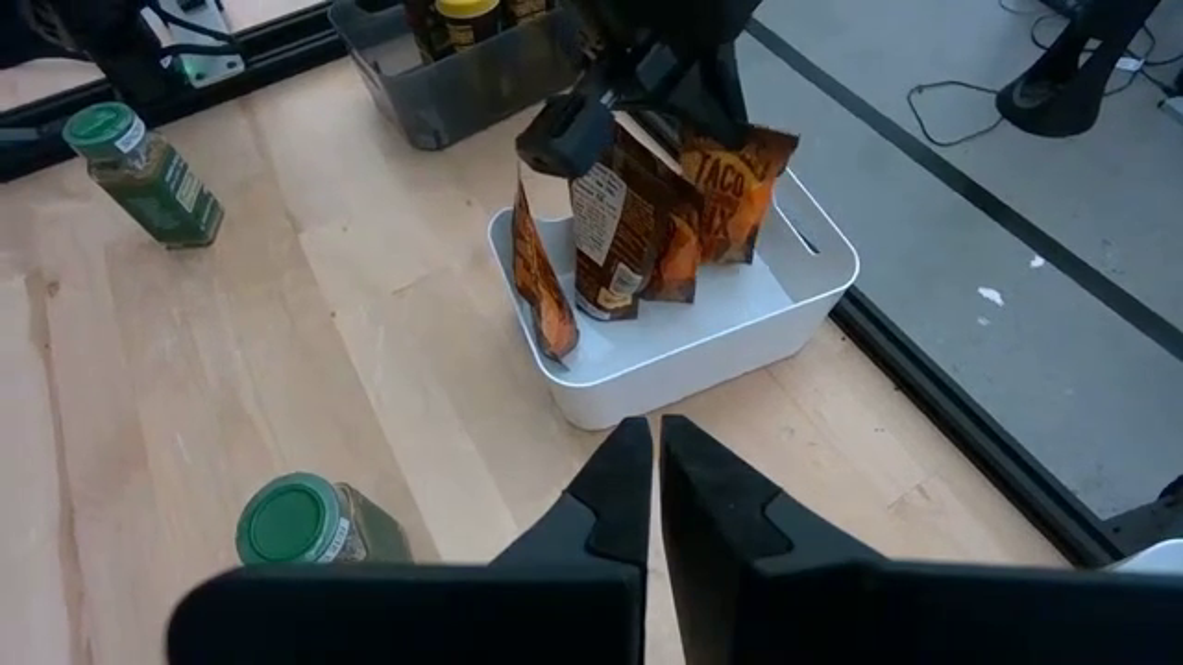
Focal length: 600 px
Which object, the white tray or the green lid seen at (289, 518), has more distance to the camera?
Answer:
The white tray sits farther back.
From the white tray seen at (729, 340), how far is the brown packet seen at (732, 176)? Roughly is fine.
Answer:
The distance is about 10 centimetres.
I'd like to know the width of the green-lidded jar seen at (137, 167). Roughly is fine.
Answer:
The green-lidded jar seen at (137, 167): about 6 centimetres.
